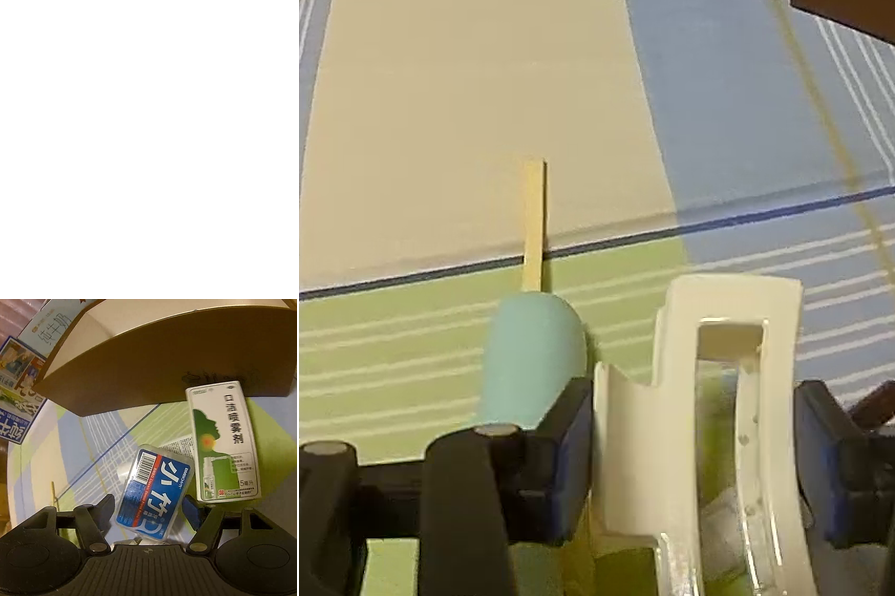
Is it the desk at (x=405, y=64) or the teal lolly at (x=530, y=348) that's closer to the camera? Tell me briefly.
The closer one is the teal lolly.
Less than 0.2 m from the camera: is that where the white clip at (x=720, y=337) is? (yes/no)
yes
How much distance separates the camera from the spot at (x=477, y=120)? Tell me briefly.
The camera is 0.311 m from the spot at (x=477, y=120).
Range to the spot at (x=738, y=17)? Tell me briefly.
The camera is 0.332 m from the spot at (x=738, y=17).
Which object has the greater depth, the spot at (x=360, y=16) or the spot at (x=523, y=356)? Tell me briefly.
The spot at (x=360, y=16) is deeper.
